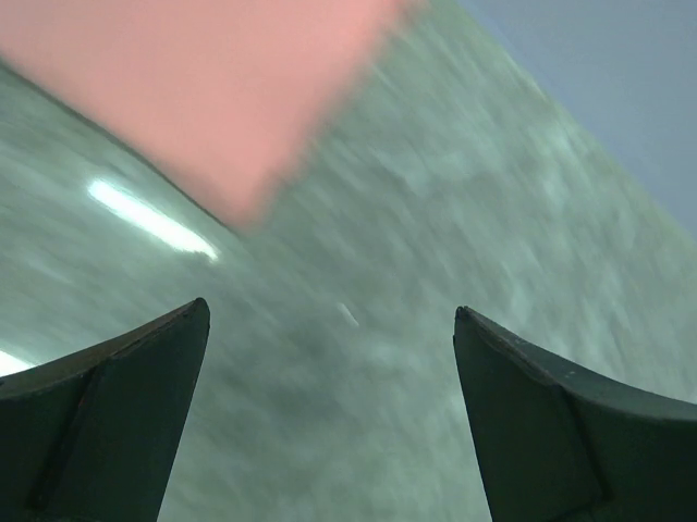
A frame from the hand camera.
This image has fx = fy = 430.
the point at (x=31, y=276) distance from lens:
25 centimeters
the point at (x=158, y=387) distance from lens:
11 centimeters
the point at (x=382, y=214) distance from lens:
33 centimeters
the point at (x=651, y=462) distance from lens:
5 centimeters
